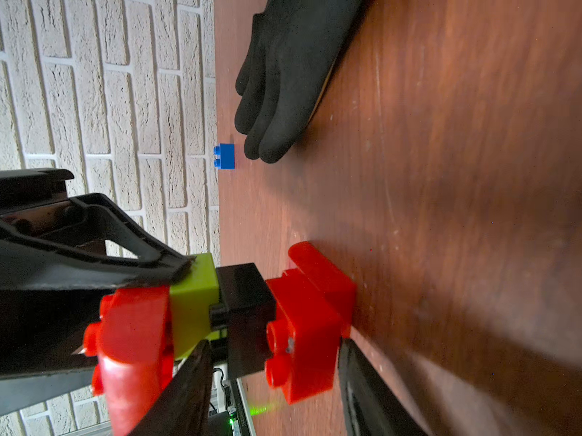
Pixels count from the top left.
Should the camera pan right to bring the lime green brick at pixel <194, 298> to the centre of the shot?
No.
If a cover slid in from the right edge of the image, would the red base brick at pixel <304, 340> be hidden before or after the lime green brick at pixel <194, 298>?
Before.
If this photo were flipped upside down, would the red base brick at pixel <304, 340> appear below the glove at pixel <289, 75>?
No.
